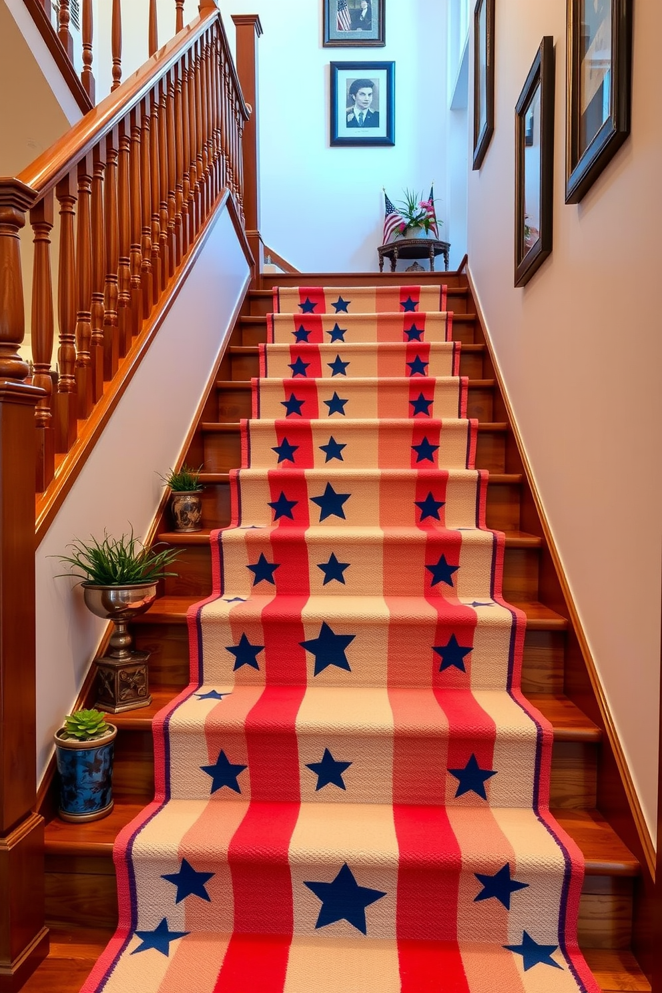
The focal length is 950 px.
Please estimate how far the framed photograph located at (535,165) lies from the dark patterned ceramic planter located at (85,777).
Best guess: 1.84 meters.
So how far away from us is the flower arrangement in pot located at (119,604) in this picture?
That's 2.00 meters.
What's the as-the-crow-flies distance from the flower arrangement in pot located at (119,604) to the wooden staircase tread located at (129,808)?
It's about 0.42 meters.
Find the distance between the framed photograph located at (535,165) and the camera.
Its depth is about 2.47 meters.
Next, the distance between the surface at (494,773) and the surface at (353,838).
My estimate is 0.33 meters.
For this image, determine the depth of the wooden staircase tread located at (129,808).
1.97 meters or so.
